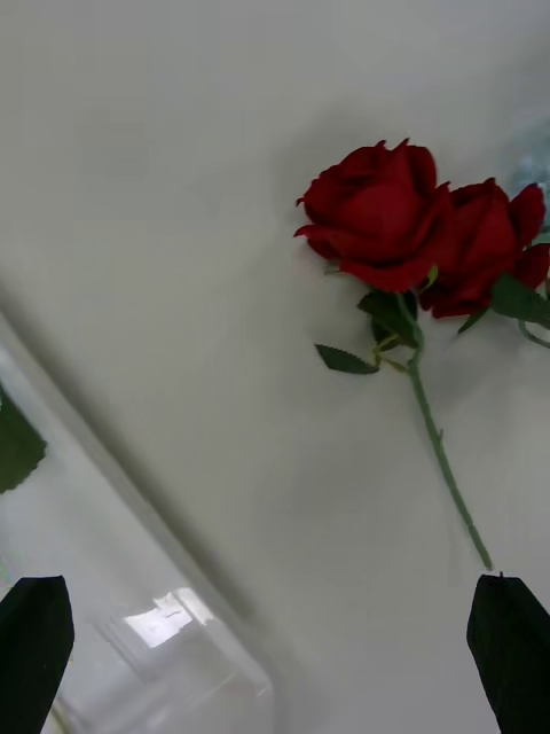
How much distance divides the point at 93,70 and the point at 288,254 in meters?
0.157

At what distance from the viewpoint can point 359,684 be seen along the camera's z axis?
1.140 feet

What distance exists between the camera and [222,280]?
0.291 meters

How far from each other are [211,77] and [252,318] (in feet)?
0.496

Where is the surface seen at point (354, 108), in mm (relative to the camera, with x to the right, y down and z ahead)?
(55, -173, 297)

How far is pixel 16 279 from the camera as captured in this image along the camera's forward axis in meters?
0.265

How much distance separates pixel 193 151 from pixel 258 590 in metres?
0.300

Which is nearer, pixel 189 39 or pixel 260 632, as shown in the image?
pixel 189 39

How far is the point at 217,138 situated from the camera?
0.281 m

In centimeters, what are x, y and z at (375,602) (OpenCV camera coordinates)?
(7.9, 18.0, 34.2)

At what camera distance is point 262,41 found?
280 millimetres

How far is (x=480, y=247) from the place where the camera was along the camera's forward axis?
26.1cm

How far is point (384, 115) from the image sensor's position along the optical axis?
0.302m

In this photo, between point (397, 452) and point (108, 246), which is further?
point (397, 452)

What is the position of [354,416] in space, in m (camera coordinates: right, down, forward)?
(0.058, 0.035, 0.321)

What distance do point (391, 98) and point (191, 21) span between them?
0.447 feet

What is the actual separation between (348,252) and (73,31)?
20.5 cm

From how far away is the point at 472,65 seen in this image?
1.024 feet

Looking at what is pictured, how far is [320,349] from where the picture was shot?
0.310 meters

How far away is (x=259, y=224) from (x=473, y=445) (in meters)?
0.231
